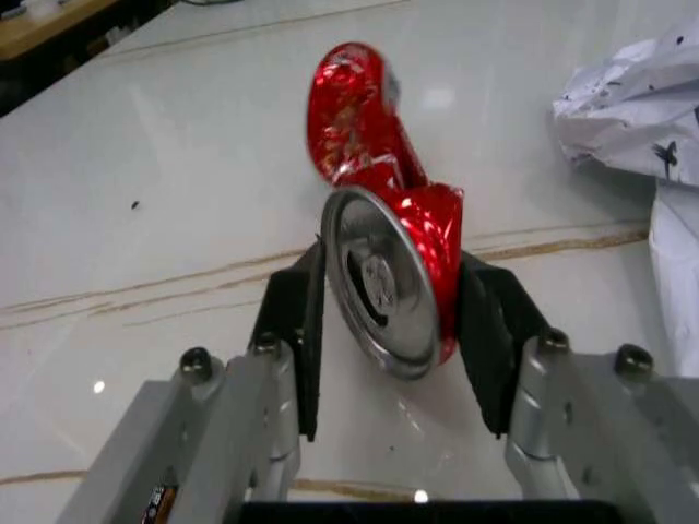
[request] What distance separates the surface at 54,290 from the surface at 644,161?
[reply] 29.4 cm
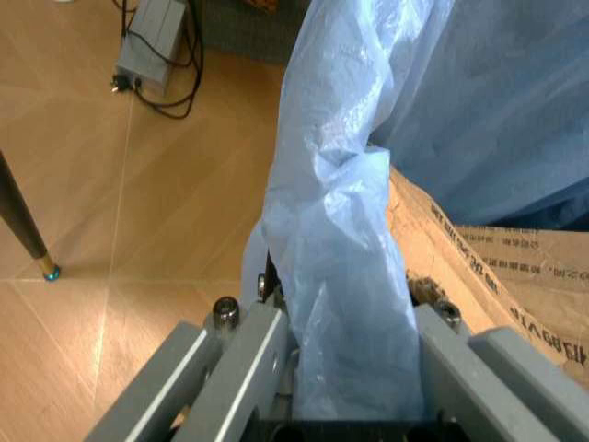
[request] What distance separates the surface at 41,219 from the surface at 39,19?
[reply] 47.6 cm
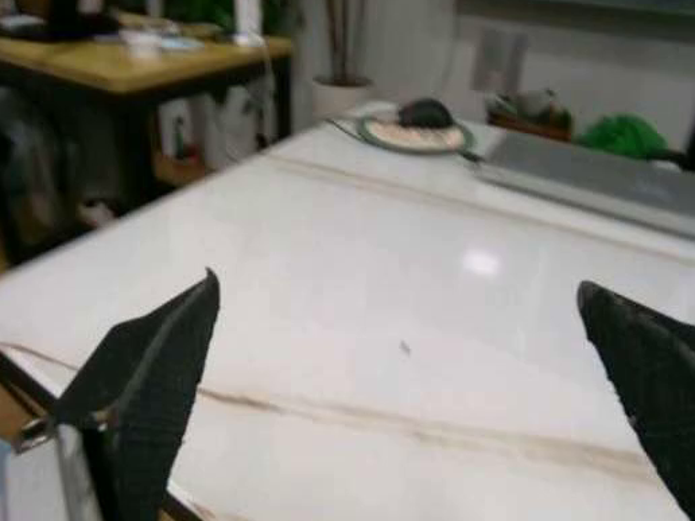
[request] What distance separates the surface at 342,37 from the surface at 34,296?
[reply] 229.9 cm
